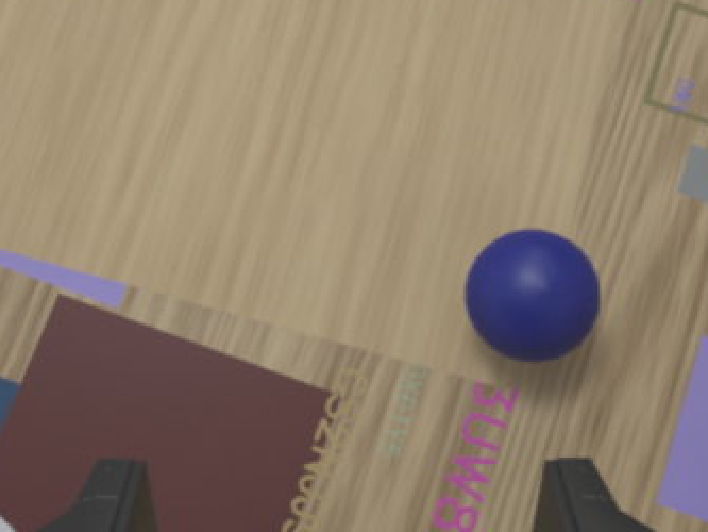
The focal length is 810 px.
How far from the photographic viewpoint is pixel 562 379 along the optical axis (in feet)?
0.920

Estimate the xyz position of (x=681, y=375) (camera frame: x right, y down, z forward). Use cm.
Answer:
(11.2, 3.7, 28.1)

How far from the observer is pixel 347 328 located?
0.282m

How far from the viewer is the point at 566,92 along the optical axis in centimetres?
29.4

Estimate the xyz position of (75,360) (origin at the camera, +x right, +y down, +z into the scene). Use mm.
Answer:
(-95, 32, 280)

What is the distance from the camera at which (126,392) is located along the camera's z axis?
0.914ft

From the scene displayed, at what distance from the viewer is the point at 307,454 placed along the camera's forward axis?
27.7 cm

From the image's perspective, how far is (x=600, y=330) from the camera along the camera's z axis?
28.3cm

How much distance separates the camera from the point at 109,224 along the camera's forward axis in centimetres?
28.6

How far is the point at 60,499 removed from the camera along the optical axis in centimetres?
27.4

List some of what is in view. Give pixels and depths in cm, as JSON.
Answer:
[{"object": "ball", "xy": [532, 294], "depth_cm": 24.1}]
